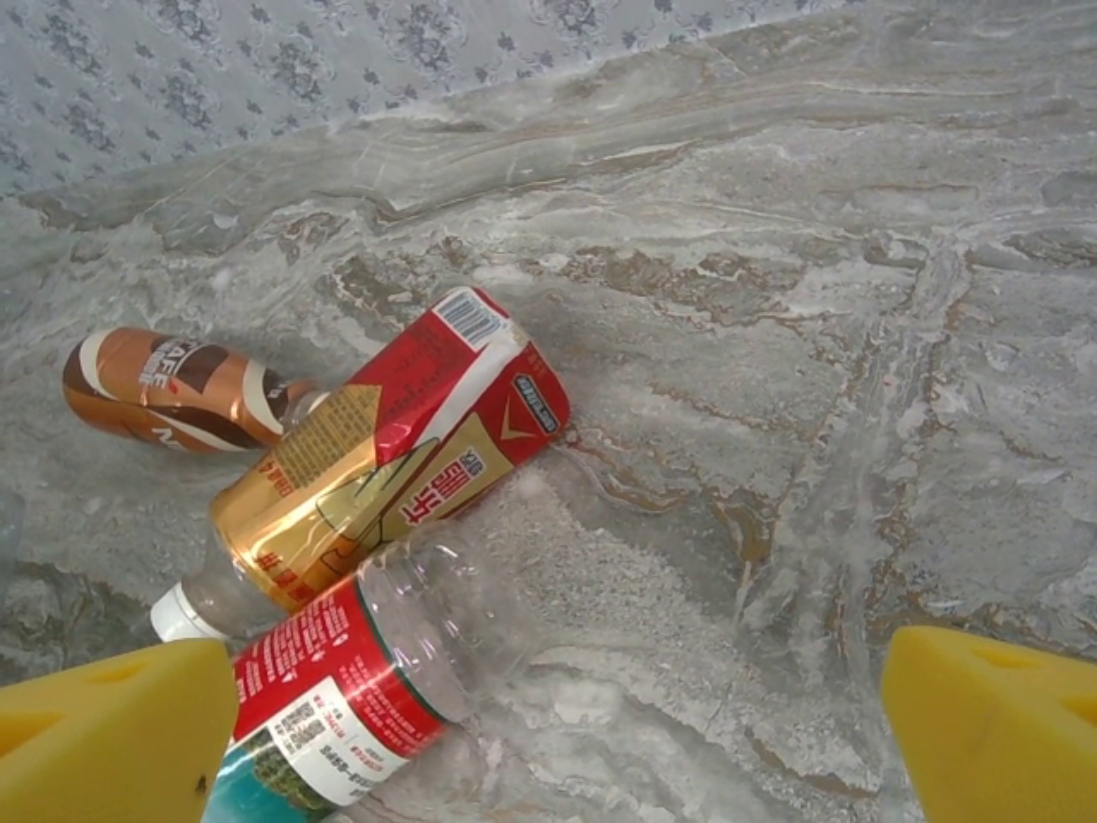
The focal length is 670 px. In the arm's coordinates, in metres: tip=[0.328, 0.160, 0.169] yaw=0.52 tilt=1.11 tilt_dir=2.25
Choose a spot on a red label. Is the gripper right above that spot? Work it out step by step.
Red label: at (352, 678)
Spot straight below the gripper: (712, 799)
Offset right in the picture ≈ -0.097 m
Offset up in the picture ≈ 0.032 m
Picture right, in the arm's axes = (cos(yaw), sin(yaw)) = (cos(0.52), sin(0.52)) = (0.868, 0.497)
Picture up, in the arm's axes = (-sin(yaw), cos(yaw)) = (-0.497, 0.868)
Move = offset right * picture right + offset up * picture up = -0.097 * (0.868, 0.497) + 0.032 * (-0.497, 0.868) = (-0.100, -0.020) m
Target = tip + move = (0.328, 0.160) + (-0.100, -0.020) = (0.228, 0.140) m
Length of the move = sqrt((-0.100)^2 + (-0.020)^2) = 0.102 m
Lined up (within 0.02 m)? 0.102 >= 0.02, so no
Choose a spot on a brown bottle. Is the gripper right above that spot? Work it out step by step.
Brown bottle: at (163, 391)
Spot straight below the gripper: (712, 799)
Offset right in the picture ≈ -0.226 m
Offset up in the picture ≈ 0.178 m
Picture right, in the arm's axes = (cos(yaw), sin(yaw)) = (cos(0.52), sin(0.52)) = (0.868, 0.497)
Picture up, in the arm's axes = (-sin(yaw), cos(yaw)) = (-0.497, 0.868)
Move = offset right * picture right + offset up * picture up = -0.226 * (0.868, 0.497) + 0.178 * (-0.497, 0.868) = (-0.285, 0.042) m
Target = tip + move = (0.328, 0.160) + (-0.285, 0.042) = (0.043, 0.202) m
Length of the move = sqrt((-0.285)^2 + 0.042^2) = 0.288 m
Lined up (within 0.02 m)? 0.288 >= 0.02, so no
